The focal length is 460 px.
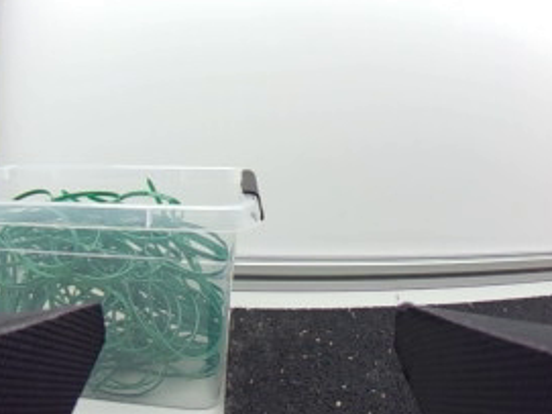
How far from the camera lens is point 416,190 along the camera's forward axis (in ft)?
2.124

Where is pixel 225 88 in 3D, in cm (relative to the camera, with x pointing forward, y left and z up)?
(59.6, 6.7, 15.7)

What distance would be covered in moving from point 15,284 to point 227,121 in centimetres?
36.9

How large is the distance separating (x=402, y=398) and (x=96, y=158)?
0.490m

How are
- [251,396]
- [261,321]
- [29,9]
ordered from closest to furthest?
[251,396] → [261,321] → [29,9]

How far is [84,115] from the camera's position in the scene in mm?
589

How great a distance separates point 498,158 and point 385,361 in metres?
0.395

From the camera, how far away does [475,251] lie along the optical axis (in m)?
0.675

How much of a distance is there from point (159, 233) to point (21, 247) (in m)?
0.108

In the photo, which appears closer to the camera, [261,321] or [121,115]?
[261,321]

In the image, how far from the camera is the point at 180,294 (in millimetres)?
319

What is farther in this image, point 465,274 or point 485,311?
point 465,274

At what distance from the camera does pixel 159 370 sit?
0.338 m

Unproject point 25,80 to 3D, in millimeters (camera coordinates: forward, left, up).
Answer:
(570, 354, 179)

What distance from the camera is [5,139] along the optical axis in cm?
58.6

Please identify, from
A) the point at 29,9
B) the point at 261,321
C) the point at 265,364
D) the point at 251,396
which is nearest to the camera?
the point at 251,396

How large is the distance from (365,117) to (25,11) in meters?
0.509

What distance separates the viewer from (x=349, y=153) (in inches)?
24.74

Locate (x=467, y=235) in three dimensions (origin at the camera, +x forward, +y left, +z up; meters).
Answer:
(0.670, -0.295, -0.045)

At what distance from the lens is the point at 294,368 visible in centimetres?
40.3

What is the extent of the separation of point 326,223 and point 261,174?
115mm

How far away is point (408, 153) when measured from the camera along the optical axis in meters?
0.634

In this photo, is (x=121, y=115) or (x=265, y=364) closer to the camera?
(x=265, y=364)
